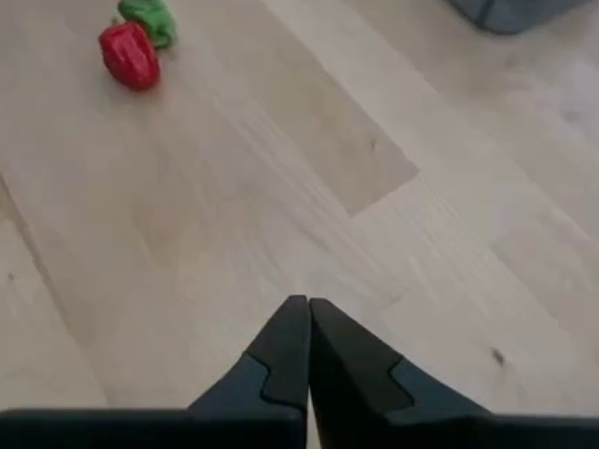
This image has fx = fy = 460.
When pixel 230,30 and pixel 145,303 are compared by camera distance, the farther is pixel 230,30.
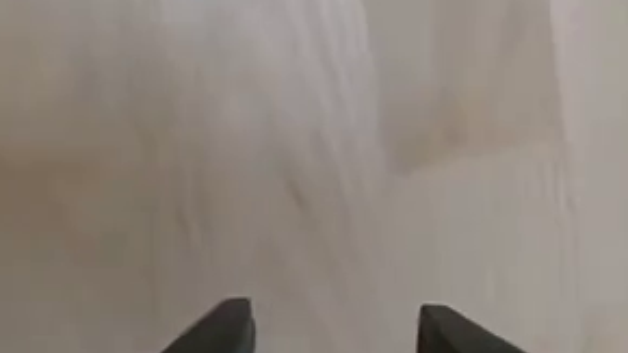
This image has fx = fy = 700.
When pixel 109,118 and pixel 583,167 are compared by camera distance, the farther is pixel 583,167.
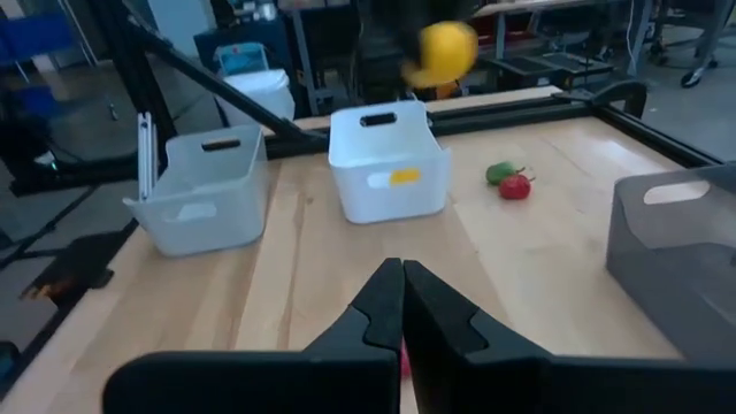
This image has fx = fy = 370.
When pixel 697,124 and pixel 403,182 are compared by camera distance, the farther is pixel 697,124.
